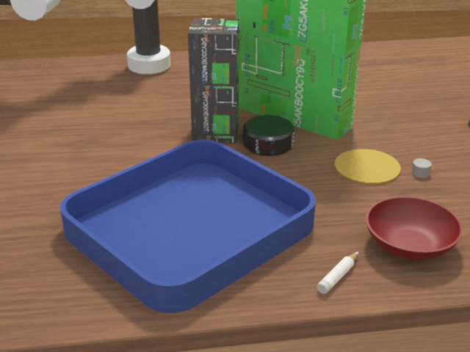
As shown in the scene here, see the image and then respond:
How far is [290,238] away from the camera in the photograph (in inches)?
35.00

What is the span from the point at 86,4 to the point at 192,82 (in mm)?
3394

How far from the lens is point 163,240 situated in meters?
0.91

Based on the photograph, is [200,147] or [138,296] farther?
[200,147]

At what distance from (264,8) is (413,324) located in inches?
22.31

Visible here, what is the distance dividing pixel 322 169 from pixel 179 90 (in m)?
0.38

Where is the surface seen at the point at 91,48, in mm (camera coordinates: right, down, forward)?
(-807, -716, 3837)

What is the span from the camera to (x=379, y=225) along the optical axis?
917 mm

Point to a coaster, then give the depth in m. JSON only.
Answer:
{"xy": [367, 166], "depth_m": 1.060}

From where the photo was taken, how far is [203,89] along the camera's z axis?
108.3 centimetres

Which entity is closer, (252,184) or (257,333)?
(257,333)

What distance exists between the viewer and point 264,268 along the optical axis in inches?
33.83

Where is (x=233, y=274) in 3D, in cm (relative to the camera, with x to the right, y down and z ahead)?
(-0.2, 12.0, 83.0)

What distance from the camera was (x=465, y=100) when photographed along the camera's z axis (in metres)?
1.27

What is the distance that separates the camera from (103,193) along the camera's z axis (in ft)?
3.16

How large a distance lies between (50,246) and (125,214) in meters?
0.11

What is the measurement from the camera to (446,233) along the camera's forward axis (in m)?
0.90

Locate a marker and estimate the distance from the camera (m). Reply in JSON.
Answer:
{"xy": [336, 273], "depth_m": 0.829}
